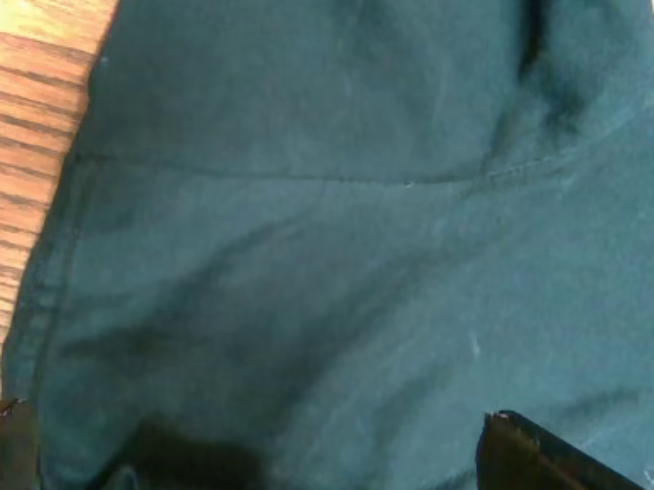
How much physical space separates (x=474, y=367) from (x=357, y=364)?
40 millimetres

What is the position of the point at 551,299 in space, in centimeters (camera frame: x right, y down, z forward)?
(7.3, 1.8, 19.0)

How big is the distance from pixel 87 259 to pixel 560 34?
16.0 centimetres

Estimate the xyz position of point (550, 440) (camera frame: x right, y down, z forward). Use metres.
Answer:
(0.031, 0.028, 0.082)

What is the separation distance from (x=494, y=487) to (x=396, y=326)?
8.5 cm

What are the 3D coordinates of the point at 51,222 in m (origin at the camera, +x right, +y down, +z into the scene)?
(-0.080, -0.007, 0.150)

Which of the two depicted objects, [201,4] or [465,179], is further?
[465,179]

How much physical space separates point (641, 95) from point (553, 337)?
0.272 feet

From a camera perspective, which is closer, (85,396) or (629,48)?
(85,396)

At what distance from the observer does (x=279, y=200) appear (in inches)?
6.49

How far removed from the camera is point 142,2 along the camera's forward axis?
148 millimetres

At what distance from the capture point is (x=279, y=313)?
0.170 meters

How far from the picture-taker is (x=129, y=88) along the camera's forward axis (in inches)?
5.93

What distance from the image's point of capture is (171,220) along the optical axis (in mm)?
158

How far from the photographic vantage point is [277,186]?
0.164 metres

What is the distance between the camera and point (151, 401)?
0.164 metres

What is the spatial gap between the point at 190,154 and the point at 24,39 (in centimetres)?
5.5

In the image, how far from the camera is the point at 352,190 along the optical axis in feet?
0.557

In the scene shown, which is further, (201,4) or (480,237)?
(480,237)

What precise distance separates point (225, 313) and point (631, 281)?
0.136 m

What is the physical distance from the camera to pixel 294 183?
0.165 m
